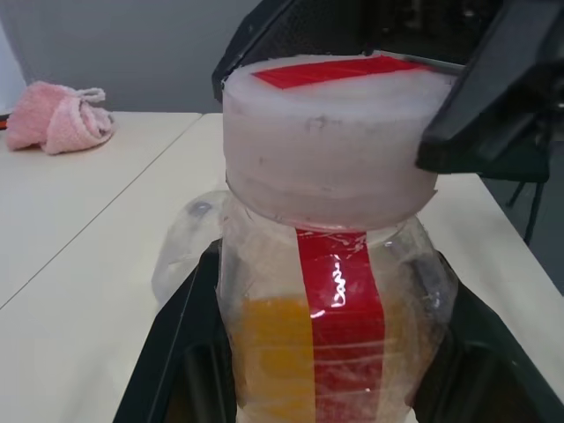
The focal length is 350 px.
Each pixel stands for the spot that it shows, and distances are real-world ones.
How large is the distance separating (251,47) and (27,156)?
0.544 meters

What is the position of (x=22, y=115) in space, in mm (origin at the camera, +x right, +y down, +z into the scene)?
(-361, -136, 479)

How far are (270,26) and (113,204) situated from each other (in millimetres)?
345

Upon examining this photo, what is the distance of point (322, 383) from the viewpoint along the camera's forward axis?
2.41 inches

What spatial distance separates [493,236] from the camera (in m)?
0.316

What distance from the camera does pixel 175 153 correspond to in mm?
484

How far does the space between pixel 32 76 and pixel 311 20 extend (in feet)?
2.752

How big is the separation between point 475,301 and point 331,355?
1.16 inches

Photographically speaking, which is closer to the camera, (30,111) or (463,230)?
(463,230)

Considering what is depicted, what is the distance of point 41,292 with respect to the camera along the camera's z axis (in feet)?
0.864

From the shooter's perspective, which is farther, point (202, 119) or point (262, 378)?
point (202, 119)

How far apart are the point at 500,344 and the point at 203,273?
0.182ft

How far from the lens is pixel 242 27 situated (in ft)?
0.269

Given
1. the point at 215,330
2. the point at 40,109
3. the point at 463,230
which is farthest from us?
the point at 40,109

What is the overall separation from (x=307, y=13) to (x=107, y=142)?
0.520 m

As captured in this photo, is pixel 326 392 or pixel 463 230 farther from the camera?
pixel 463 230

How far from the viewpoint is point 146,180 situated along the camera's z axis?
16.46 inches

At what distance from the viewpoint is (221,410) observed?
6.5 centimetres

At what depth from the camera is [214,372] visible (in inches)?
2.41

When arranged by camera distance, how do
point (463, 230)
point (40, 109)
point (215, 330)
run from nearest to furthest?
point (215, 330)
point (463, 230)
point (40, 109)

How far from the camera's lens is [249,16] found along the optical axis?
8.3cm

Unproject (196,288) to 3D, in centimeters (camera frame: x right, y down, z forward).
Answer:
(-1.7, 1.5, 6.9)

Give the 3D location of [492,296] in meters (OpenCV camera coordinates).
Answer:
(0.155, 0.062, 0.256)
